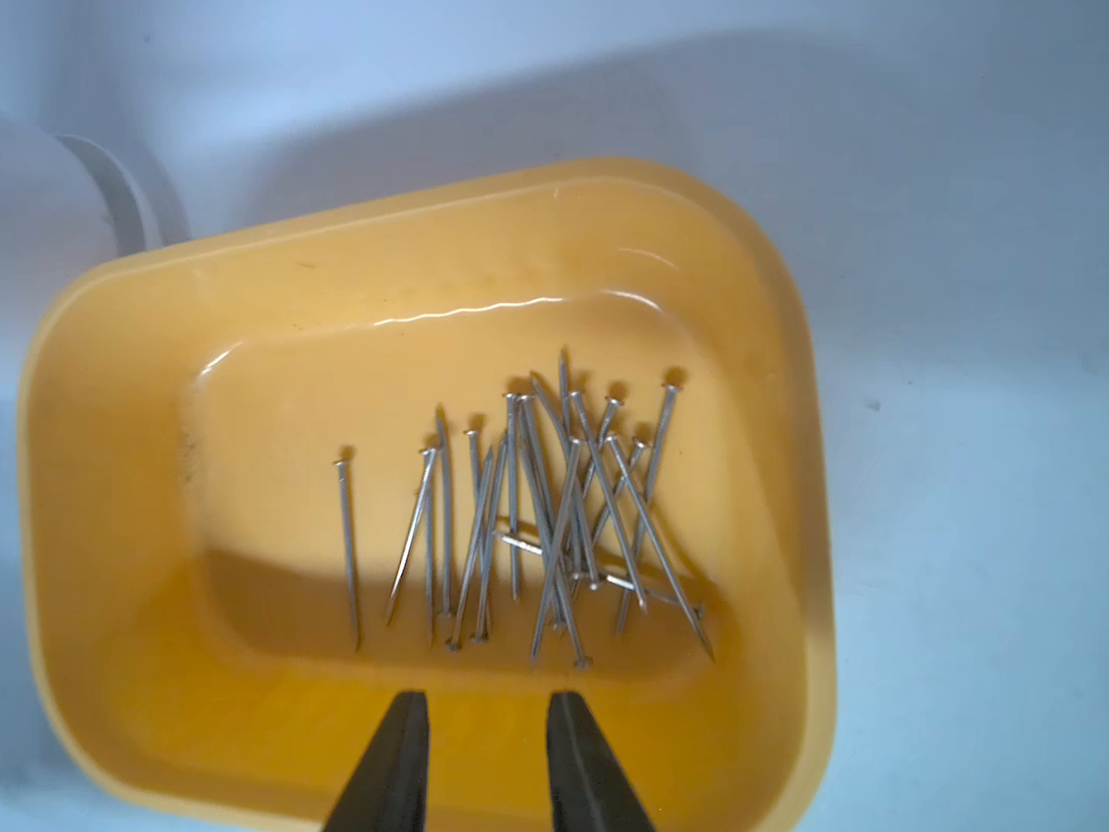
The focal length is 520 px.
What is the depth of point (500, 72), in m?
0.195
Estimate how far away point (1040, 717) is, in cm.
15.3
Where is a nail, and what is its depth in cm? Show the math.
Pixel: (346, 506)
Edge pixels: (341, 459), (356, 650)
Size in the image = √((356 − 341)² + (650 − 459)²) = 192 px
Physical size ≈ 7.3 cm
Distance = focal length × physical size ÷ size in the image = 520 × 7.3 ÷ 192 = 19.8 cm
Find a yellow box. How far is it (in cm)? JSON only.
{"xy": [238, 355], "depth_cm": 22.5}
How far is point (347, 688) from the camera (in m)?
0.204
